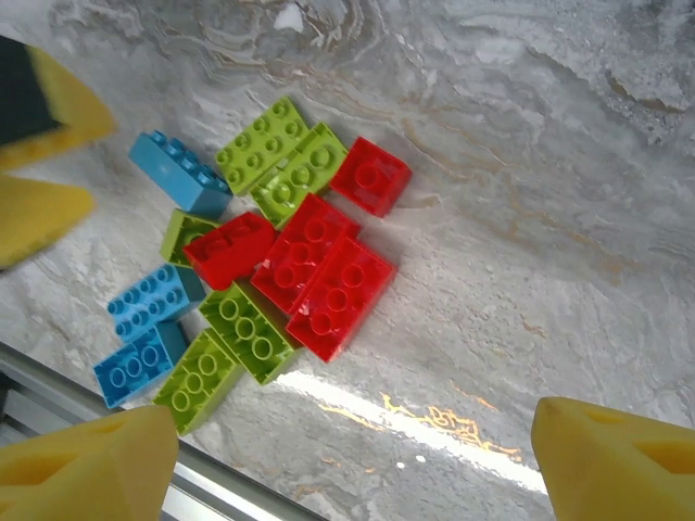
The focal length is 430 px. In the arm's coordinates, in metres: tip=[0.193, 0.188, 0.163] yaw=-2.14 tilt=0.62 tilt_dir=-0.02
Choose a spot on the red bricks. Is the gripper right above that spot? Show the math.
Red bricks: at (324, 275)
Spot straight below the gripper: (448, 344)
Offset right in the picture ≈ -0.062 m
Offset up in the picture ≈ 0.040 m
Picture right, in the arm's axes = (cos(yaw), sin(yaw)) = (cos(-2.14), sin(-2.14)) = (-0.539, -0.842)
Picture up, in the arm's axes = (-sin(yaw), cos(yaw)) = (0.842, -0.539)
Move = offset right * picture right + offset up * picture up = -0.062 * (-0.539, -0.842) + 0.040 * (0.842, -0.539) = (0.067, 0.031) m
New position = tip + move = (0.193, 0.188) + (0.067, 0.031) = (0.260, 0.219) m
Distance to move = sqrt(0.067^2 + 0.031^2) = 0.074 m
Lined up (within 0.02 m)? 0.074 >= 0.02, so no
